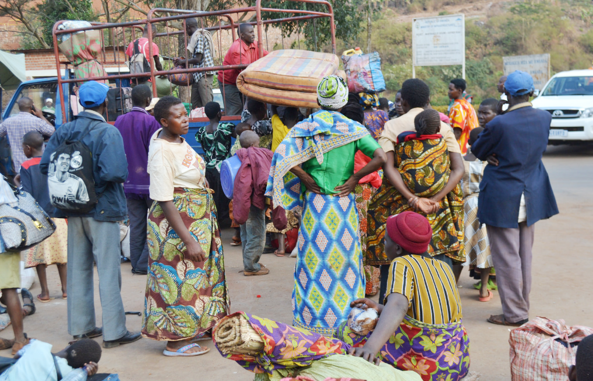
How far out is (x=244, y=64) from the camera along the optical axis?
6.59 metres

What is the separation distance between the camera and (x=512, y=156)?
4.14 meters

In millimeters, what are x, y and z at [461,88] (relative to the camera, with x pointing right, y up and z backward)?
(2285, 1411, -7539)

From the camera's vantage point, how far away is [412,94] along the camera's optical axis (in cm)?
410

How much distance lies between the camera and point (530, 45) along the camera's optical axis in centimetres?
3178

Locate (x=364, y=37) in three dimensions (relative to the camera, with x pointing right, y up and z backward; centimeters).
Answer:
(401, 905, -3219)

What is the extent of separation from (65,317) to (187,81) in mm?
3495

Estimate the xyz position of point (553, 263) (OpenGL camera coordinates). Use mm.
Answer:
(2818, -800, -5984)

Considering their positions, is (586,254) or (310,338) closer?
(310,338)

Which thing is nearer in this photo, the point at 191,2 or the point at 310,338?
the point at 310,338

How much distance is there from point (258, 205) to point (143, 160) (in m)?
1.31

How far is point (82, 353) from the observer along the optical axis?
2541 mm

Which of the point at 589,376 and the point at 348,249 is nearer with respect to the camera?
the point at 589,376

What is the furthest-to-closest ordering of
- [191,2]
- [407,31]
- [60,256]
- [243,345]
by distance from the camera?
[407,31] → [191,2] → [60,256] → [243,345]

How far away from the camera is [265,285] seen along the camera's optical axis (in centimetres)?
566

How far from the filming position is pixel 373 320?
98.3 inches

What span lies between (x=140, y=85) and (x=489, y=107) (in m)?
3.59

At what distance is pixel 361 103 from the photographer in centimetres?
608

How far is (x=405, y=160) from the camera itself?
13.1 ft

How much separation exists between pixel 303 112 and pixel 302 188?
2.57m

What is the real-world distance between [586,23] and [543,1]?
310 cm

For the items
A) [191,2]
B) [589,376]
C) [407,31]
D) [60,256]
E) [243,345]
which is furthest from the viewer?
[407,31]

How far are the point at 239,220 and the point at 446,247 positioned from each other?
8.14ft
